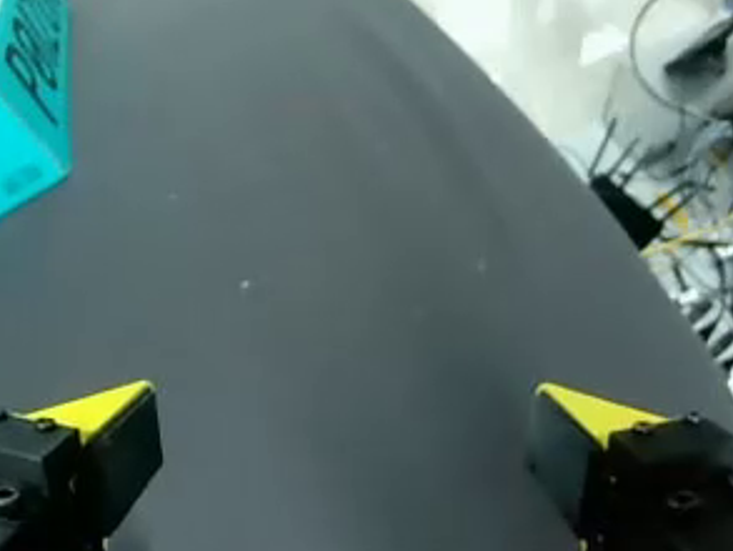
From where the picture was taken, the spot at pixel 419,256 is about 37.8 cm away.
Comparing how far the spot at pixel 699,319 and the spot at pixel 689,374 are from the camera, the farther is the spot at pixel 699,319.
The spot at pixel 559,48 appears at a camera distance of 148.7 cm.
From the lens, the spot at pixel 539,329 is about 34.1 cm away.
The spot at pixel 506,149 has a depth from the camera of 40.9 cm.
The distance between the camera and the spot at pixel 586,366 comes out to 32.4 cm.
